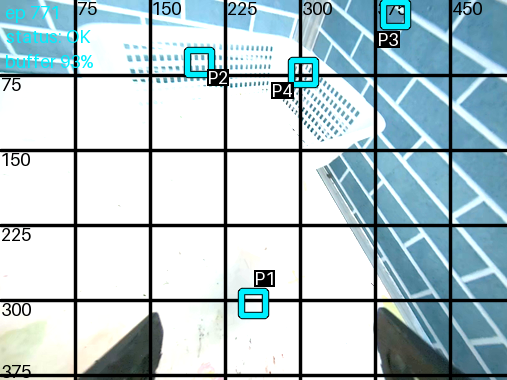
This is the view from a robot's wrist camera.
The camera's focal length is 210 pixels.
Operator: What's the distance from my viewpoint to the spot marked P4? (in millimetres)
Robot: The spot marked P4 is at a depth of 413 millimetres.
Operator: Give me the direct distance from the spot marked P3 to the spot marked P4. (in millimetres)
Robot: The distance of the spot marked P3 from the spot marked P4 is about 155 millimetres.
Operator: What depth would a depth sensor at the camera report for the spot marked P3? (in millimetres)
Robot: From the lens, the spot marked P3 is about 314 millimetres away.
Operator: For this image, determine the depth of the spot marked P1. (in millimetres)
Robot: The camera is separated from the spot marked P1 by 231 millimetres.
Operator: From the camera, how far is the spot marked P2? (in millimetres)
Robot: The picture puts the spot marked P2 at a depth of 356 millimetres.
